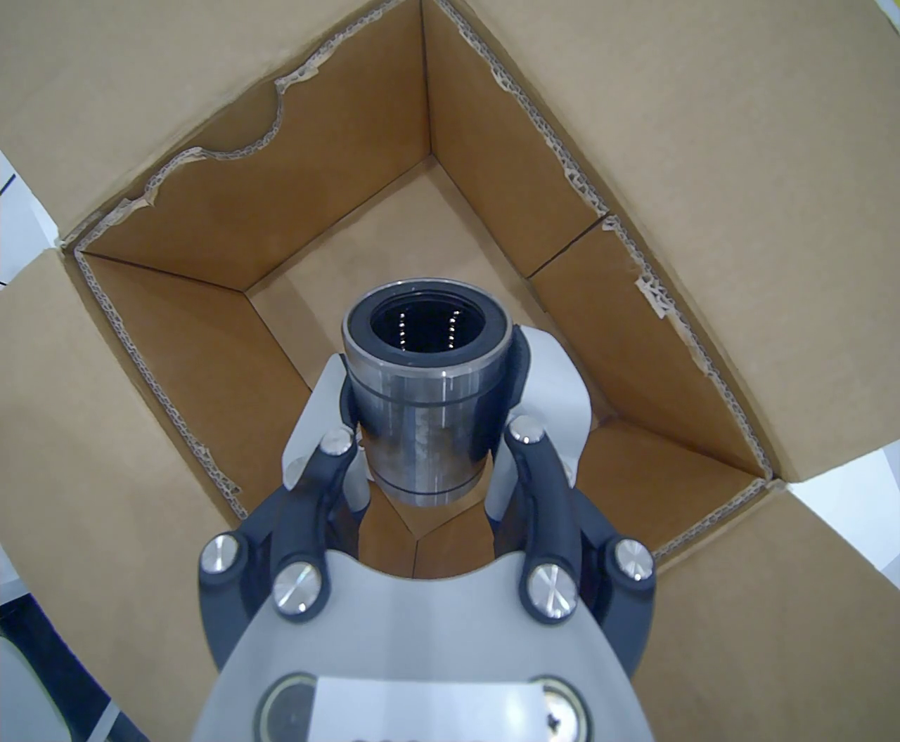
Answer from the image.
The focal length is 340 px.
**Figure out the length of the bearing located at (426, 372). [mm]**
At its longest, the bearing located at (426, 372) measures roughly 80 mm.

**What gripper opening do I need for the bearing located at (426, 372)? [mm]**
The bearing located at (426, 372) is approximately 45 mm in width.

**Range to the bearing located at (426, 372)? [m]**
The bearing located at (426, 372) lies at roughly 0.086 m from the camera.

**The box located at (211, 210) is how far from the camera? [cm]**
The box located at (211, 210) lies at roughly 20.1 cm from the camera.

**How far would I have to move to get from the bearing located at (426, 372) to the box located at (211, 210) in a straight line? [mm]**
The 3D distance between the bearing located at (426, 372) and the box located at (211, 210) comes to 200 mm.

